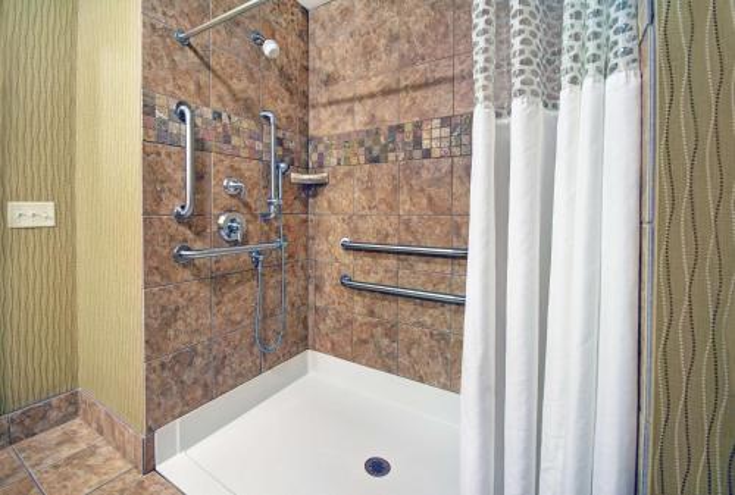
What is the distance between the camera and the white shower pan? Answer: 1.35 meters.
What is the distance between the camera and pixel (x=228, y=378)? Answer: 1.40 meters.
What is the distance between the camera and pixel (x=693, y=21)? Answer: 0.61 meters.
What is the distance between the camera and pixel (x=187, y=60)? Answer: 1.23 meters.
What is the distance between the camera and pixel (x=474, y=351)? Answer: 0.92 meters.
